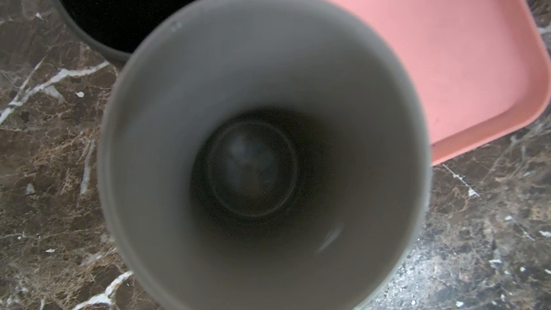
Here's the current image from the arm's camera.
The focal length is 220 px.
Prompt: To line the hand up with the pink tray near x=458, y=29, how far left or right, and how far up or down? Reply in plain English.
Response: In the wrist camera view, aligning the jaws with the pink tray near x=458, y=29 takes a move of 159 millimeters right and 104 millimeters up.

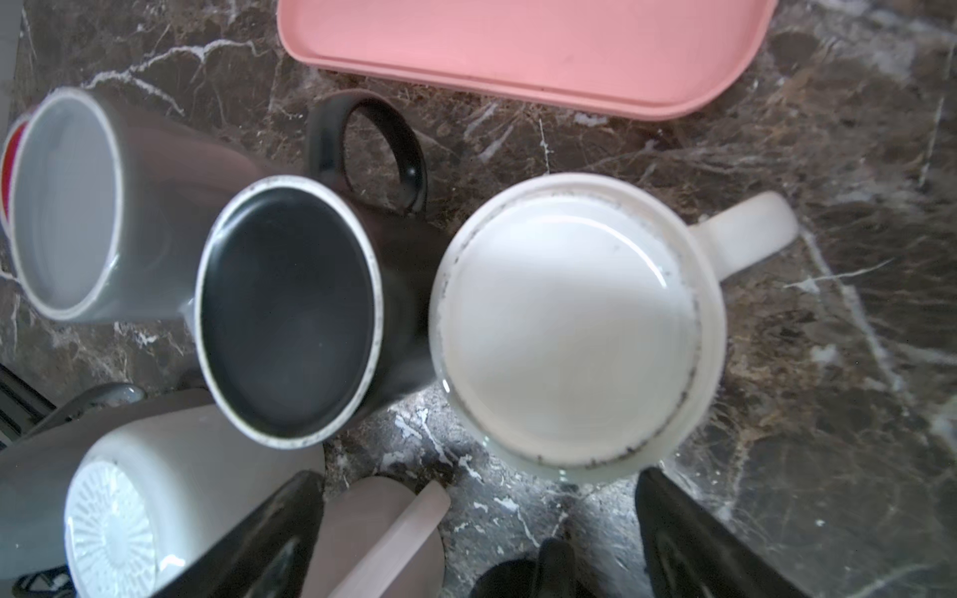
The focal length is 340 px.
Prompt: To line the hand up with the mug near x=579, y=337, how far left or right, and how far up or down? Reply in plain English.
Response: In the wrist camera view, aligning the jaws with the mug near x=579, y=337 takes a move of 29 millimeters right and 37 millimeters up.

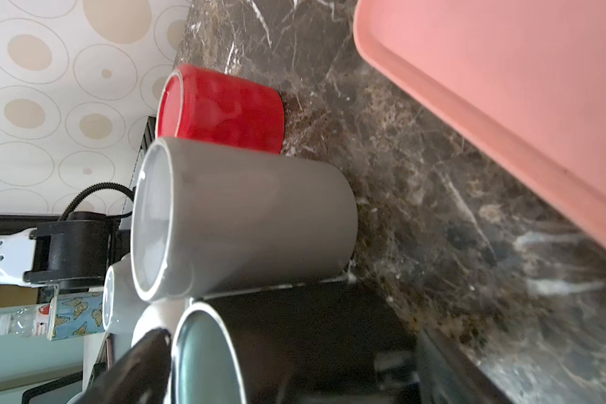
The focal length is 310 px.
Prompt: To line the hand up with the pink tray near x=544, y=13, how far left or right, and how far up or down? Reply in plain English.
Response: In the wrist camera view, aligning the jaws with the pink tray near x=544, y=13 takes a move of 105 millimeters right and 84 millimeters up.

